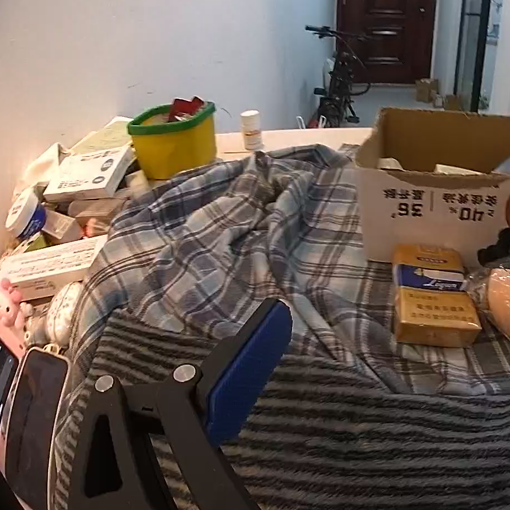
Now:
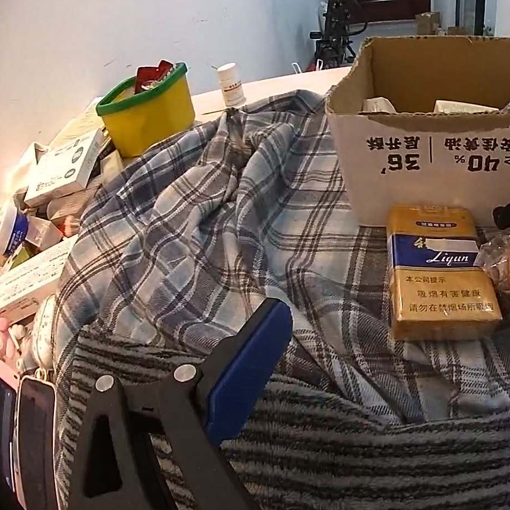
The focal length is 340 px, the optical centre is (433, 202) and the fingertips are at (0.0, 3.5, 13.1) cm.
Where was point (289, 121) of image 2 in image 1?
[310, 170]
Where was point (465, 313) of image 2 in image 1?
[452, 322]
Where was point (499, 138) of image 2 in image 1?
[484, 195]
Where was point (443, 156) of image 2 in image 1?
[440, 207]
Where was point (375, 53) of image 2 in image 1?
[389, 122]
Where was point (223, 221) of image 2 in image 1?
[252, 244]
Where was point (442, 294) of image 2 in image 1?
[435, 308]
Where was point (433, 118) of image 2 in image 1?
[435, 177]
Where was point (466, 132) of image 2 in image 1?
[459, 189]
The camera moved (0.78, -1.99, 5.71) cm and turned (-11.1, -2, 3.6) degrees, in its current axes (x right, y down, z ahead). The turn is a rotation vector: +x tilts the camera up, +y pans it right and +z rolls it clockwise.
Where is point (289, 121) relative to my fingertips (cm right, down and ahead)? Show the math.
Same point in image 1: (310, 170)
Lens distortion: too large to triangulate
Depth by eye ~ 30.6 cm
Right of the camera ~ -14.1 cm
Down from the camera ~ -7.9 cm
Offset = (right, down, depth) - fingertips = (-14.1, -7.9, 30.6) - (0.0, 3.5, 13.1) = (-14.1, -11.4, 17.5) cm
Is that point where the fingertips would close? no
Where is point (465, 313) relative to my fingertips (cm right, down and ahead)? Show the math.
Same point in image 1: (452, 322)
Lens distortion: small
Corrected for the turn = (452, 322) rotated by (11.1, 2, -3.6) degrees = (468, 250)
Disparity in y = 250 - 313 = -63 px
Pixels from centre = 250 - 202 = 48 px
Depth = (focal length * move down - pixels from centre * move ahead) / disparity = (340 * (-1.99) - 48 * 5.71) / (-63) = (-676.6 - 274.08) / (-63) = -950.68 / (-63) = 15.1 cm
Right of the camera ~ 1.5 cm
Down from the camera ~ 5.2 cm
Offset = (right, down, depth) - fingertips = (1.5, 5.2, 15.1) - (0.0, 3.5, 13.1) = (1.5, 1.7, 2.0) cm
Is that point where the fingertips would close? no
